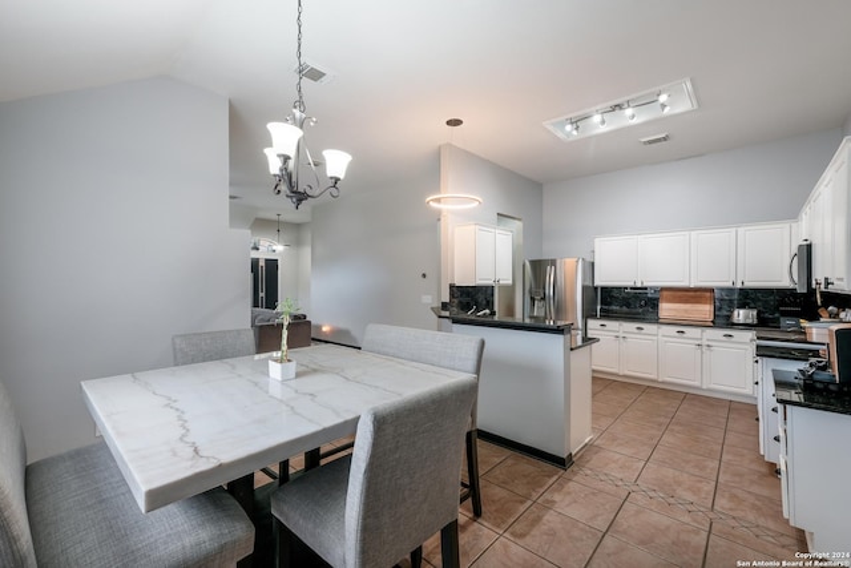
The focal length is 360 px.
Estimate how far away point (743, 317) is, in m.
4.133
